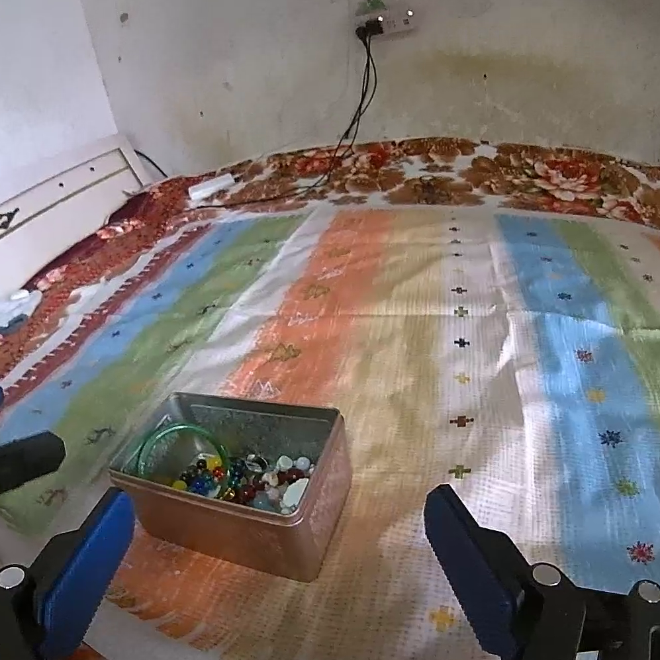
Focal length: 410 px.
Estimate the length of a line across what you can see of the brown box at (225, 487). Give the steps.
True span ≈ 11.2 cm
Edges: (206, 553), (252, 400)
Span in the image = √((252 - 206)² + (553 - 400)²) = 160 px
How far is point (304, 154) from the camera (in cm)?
105.7
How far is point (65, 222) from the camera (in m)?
1.014
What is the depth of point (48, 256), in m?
0.968
